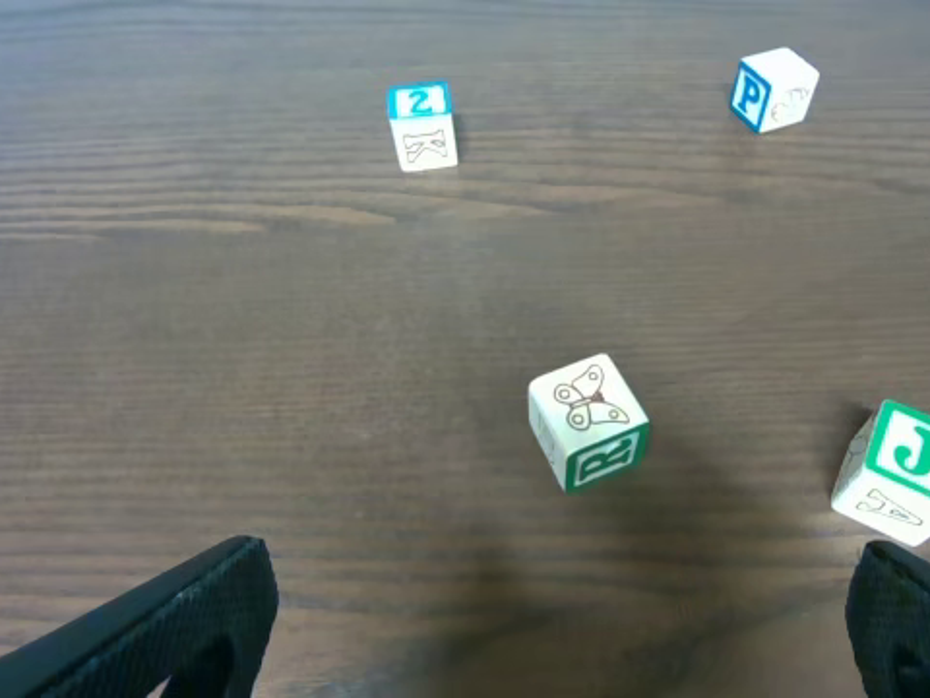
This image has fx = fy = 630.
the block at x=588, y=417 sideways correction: 1 centimetre right.
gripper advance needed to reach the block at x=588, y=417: 10 centimetres.
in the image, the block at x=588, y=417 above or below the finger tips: Above.
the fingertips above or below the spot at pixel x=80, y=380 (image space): Below.
